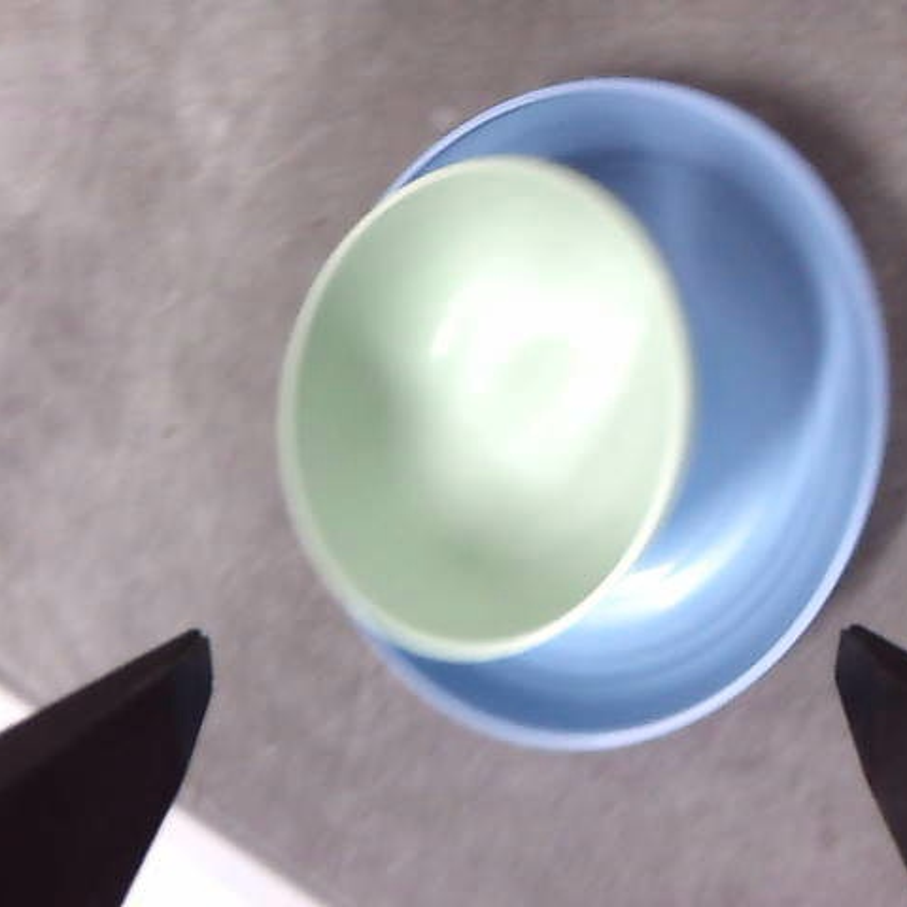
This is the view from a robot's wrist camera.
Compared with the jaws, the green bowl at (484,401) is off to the left.
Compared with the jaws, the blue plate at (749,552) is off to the right.
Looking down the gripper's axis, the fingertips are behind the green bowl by 18 cm.
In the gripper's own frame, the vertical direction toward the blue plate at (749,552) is down.
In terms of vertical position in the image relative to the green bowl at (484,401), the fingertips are further down.
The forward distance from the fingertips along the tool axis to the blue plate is 12 cm.
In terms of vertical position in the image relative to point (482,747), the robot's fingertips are further up.
